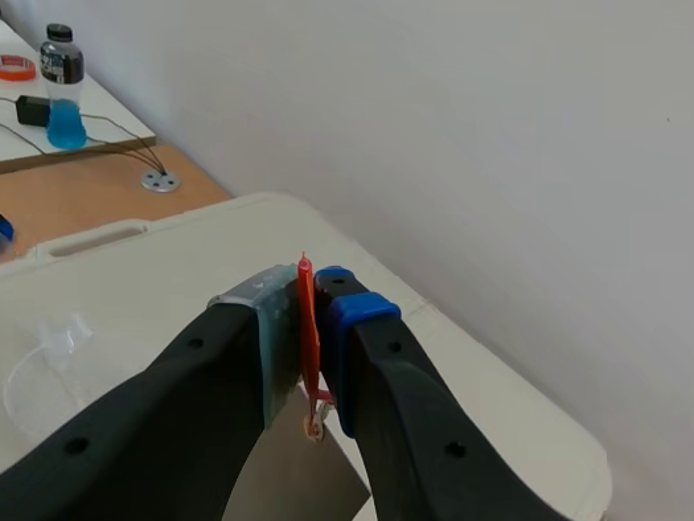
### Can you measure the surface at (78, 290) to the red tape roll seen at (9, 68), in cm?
Best guess: 93.4 cm.

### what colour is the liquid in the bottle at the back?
bright blue

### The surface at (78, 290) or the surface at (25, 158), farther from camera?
Farther: the surface at (25, 158)

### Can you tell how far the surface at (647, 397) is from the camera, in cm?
About 63.2 cm from the camera.

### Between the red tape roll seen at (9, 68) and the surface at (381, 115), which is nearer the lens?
The surface at (381, 115) is in front.

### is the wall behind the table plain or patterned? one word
Plain

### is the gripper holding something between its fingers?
Yes, there's a thin red item pinched between the fingers.

